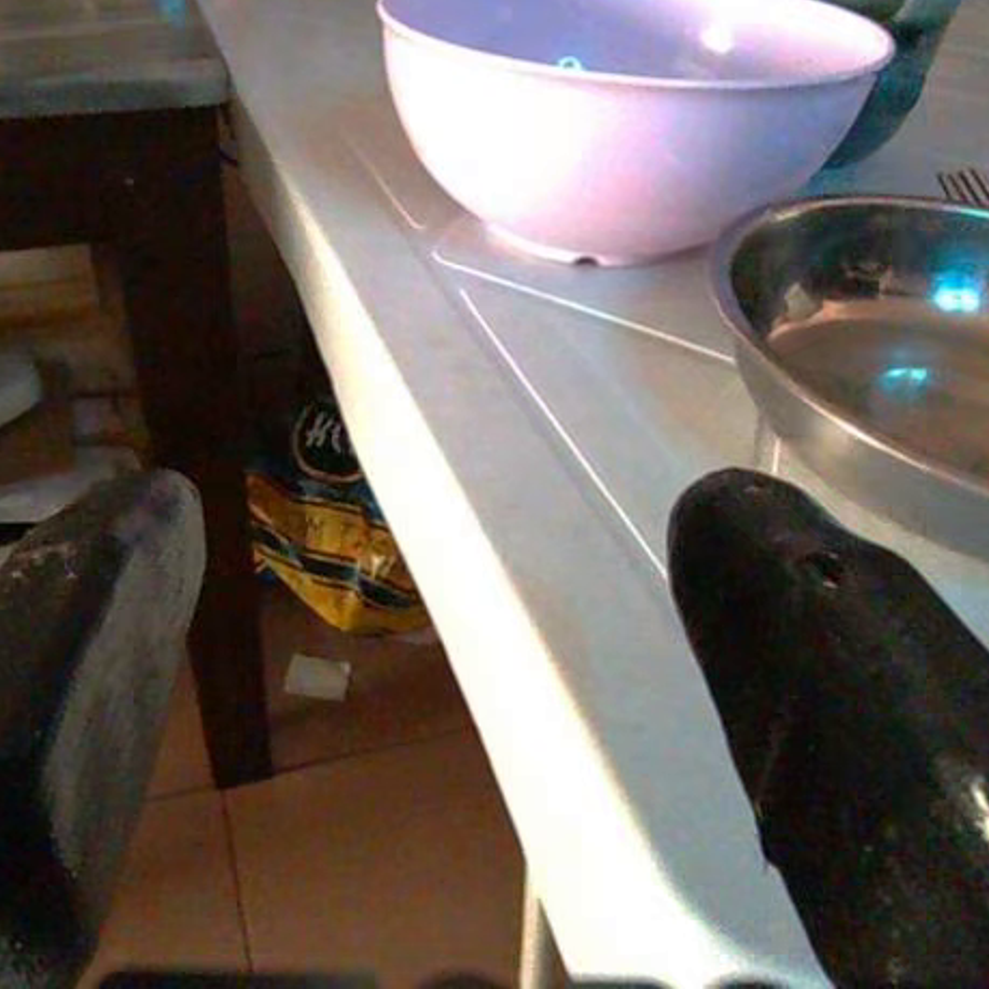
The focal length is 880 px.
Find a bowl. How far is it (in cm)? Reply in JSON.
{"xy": [636, 95], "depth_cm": 21.3}
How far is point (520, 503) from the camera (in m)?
0.187
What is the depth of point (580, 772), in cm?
14.4
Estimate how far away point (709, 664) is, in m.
0.092
